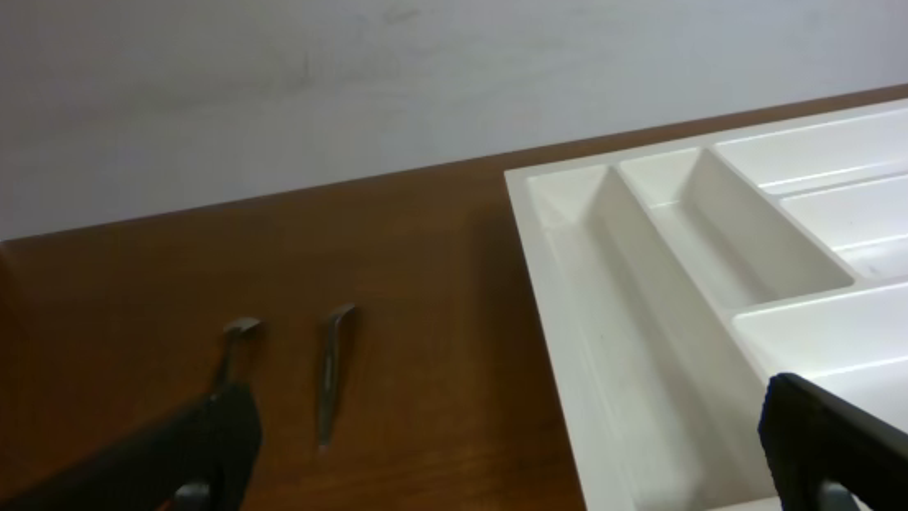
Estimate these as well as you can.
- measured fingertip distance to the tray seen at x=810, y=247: 28.6 cm.
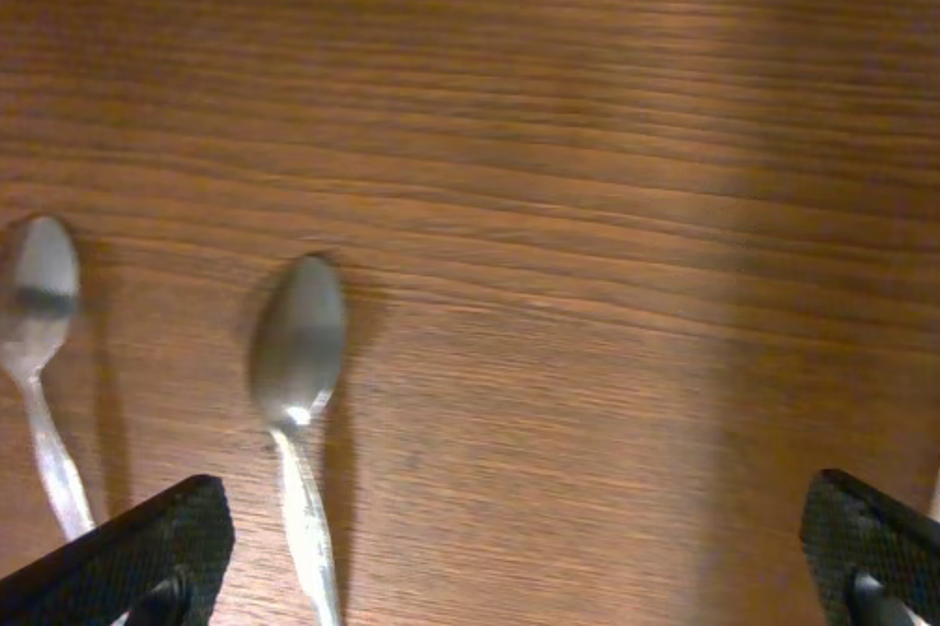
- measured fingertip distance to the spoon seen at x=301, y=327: 9.2 cm.
